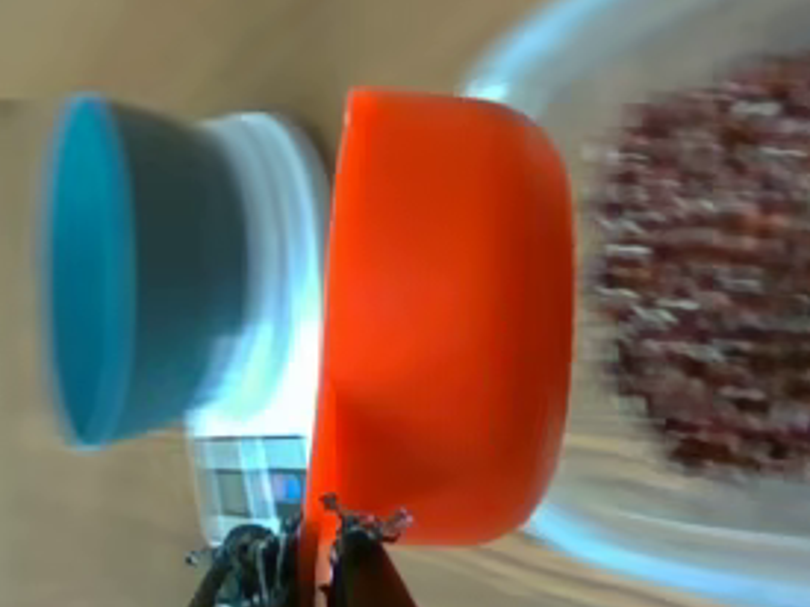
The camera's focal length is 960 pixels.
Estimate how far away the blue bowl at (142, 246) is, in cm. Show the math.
Actual size ≈ 13.7 cm
Edge pixels: (144, 113), (144, 431)
Apparent size = 431 - 113 = 318 px
Depth = focal length × actual size / apparent size = 960 × 13.7 / 318 = 41.4 cm
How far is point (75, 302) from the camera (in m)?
0.52
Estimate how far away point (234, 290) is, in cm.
40.7
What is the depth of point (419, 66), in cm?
38.2
